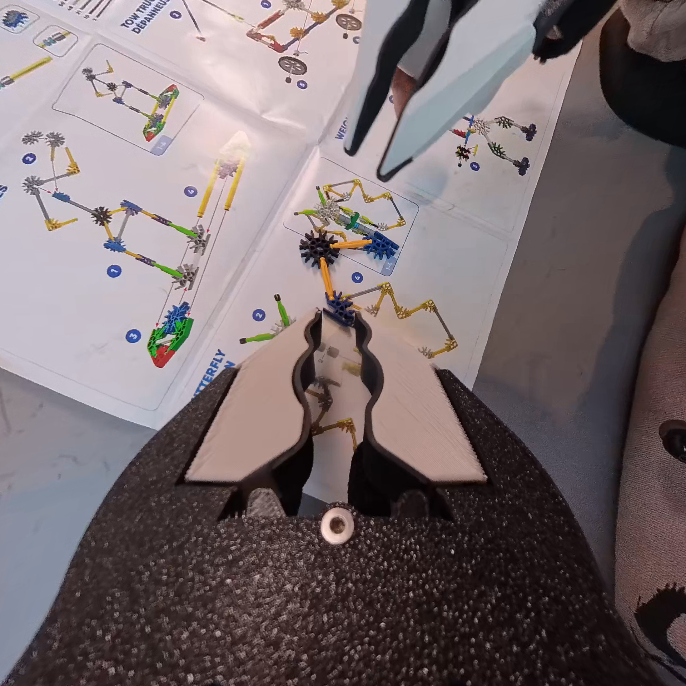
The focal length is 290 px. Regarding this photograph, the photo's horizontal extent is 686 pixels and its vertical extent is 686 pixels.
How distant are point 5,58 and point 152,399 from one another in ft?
0.696

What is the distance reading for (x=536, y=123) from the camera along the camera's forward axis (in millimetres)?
211

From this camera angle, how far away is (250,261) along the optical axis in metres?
0.161

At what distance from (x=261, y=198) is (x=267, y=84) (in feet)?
0.266

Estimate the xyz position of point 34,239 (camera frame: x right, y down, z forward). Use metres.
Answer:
(-0.157, -0.053, 0.146)

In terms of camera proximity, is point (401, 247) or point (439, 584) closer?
point (439, 584)

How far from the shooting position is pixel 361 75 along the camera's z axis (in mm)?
120

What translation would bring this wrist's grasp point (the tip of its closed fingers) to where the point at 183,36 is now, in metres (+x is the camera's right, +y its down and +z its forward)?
(-0.101, -0.178, 0.028)

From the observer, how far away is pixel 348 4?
0.674 ft

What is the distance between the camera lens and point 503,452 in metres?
0.070

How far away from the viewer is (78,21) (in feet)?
0.566

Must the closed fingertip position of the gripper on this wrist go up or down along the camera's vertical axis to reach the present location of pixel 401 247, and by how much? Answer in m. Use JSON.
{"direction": "up", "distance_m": 0.044}

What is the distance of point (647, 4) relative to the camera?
0.548 feet

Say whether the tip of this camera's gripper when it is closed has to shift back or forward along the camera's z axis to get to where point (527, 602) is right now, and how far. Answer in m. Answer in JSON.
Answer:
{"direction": "back", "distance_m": 0.109}

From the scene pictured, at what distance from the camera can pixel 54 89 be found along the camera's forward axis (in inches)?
6.39

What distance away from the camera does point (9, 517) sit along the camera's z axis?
12.4 centimetres

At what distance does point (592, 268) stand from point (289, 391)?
22.2cm

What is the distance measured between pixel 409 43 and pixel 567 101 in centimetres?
18.2

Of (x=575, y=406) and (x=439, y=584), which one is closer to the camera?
(x=439, y=584)

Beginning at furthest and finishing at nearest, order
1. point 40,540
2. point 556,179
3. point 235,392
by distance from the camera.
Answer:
point 556,179 > point 40,540 > point 235,392

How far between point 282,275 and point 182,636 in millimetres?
146

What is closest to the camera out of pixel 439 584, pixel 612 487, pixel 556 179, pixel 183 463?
pixel 439 584

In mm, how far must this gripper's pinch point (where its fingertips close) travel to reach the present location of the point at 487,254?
106

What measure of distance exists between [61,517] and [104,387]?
58 millimetres

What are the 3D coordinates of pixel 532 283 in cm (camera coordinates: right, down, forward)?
(12.2, -3.8, 18.5)

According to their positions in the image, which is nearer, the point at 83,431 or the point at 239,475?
the point at 239,475

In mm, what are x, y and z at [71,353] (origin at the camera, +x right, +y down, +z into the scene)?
(-132, 5, 140)
